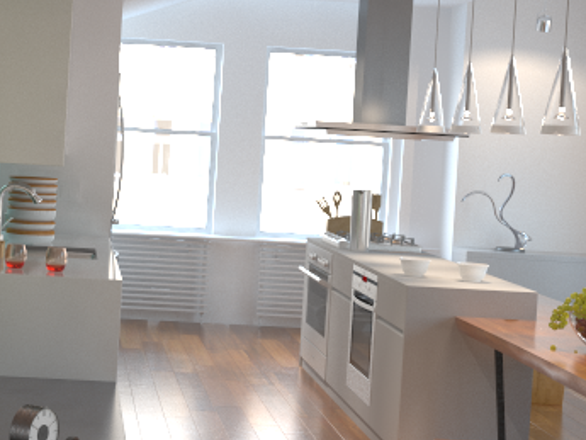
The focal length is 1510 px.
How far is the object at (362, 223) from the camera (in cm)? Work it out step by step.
Opposite edges: (365, 188), (362, 251)
Physical span ~ 36.1 cm
Apparent span = sqrt((365 - 362)**2 + (251 - 188)**2) = 63 px
Distance = focal length * physical span / apparent span = 1510 * 36.1 / 63 = 865.3 cm
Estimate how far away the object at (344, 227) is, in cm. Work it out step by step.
Opposite edges: (325, 225), (383, 230)
Physical span ~ 37.3 cm
Apparent span = sqrt((383 - 325)**2 + (230 - 225)**2) = 58 px
Distance = focal length * physical span / apparent span = 1510 * 37.3 / 58 = 971.1 cm
